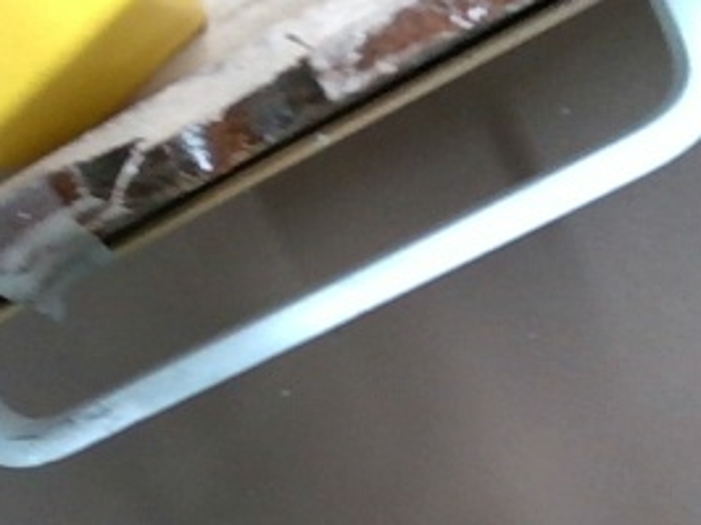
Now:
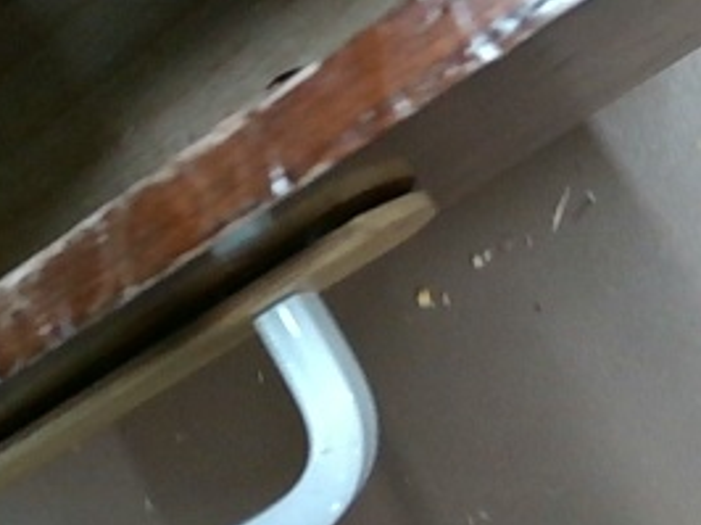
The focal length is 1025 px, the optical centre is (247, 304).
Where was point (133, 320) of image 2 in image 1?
moved
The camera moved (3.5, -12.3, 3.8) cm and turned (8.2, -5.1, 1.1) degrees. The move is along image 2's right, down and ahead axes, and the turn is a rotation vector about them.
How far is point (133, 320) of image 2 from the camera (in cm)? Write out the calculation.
Same point in image 1: it moved, so can't triangulate
Depth by eye ≈ 12.6 cm
